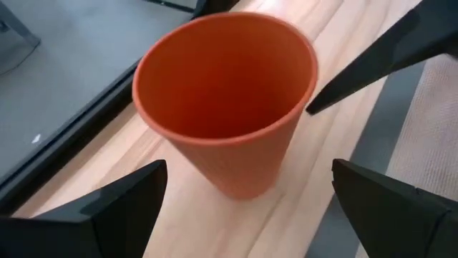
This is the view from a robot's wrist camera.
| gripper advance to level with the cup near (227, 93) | 6 centimetres |
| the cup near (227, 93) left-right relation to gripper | Left |
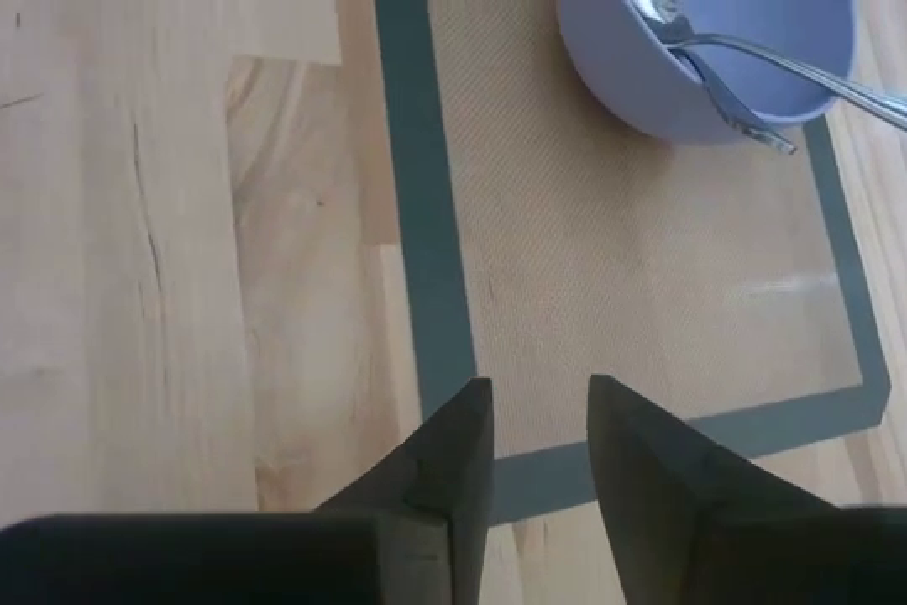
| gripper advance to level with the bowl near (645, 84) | 14 centimetres |
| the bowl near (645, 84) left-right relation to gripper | Right |
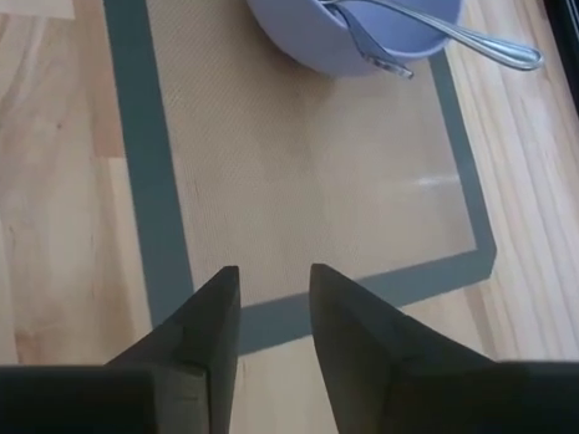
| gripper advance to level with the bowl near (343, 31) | 12 centimetres |
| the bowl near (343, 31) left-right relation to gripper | Right |
